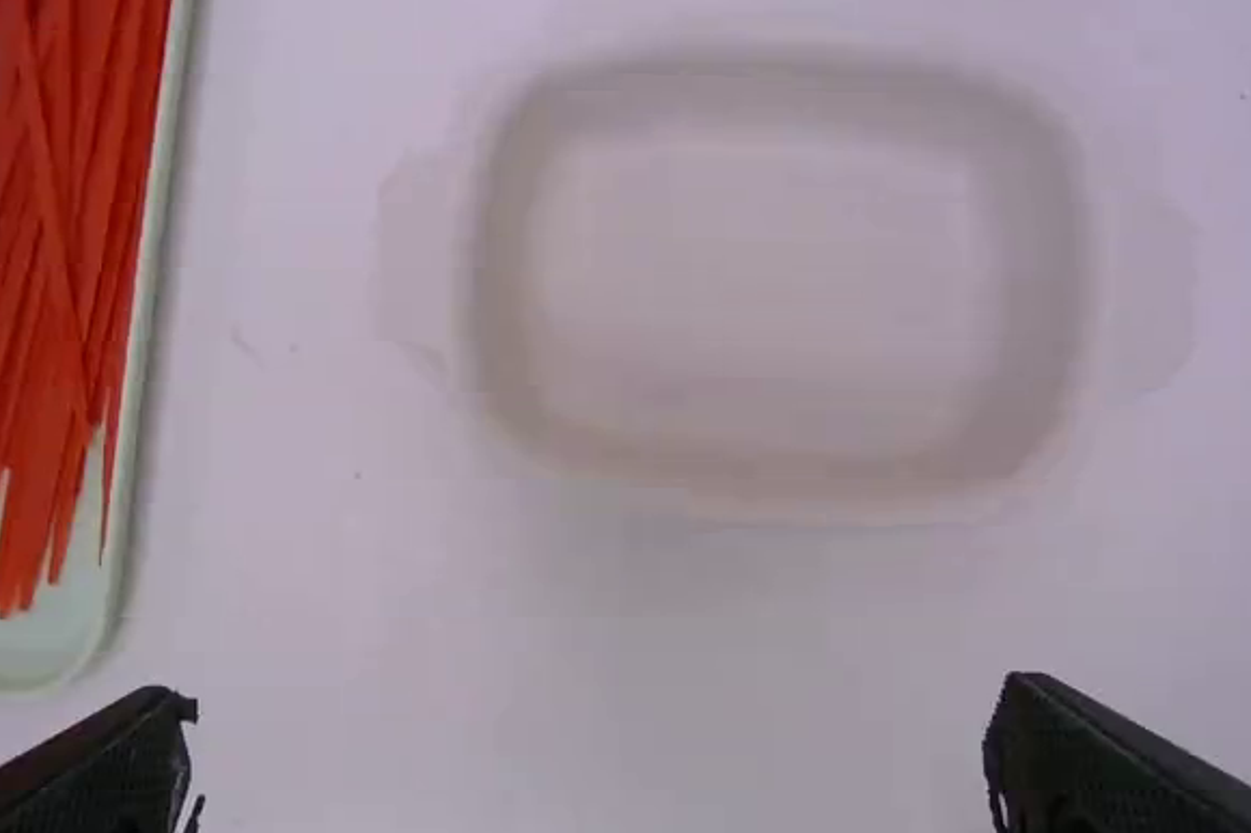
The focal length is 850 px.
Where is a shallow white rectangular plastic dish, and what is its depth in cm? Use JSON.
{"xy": [777, 268], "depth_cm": 28.8}
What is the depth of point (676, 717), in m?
0.29
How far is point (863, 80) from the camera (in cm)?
26.6
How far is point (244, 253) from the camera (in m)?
0.30
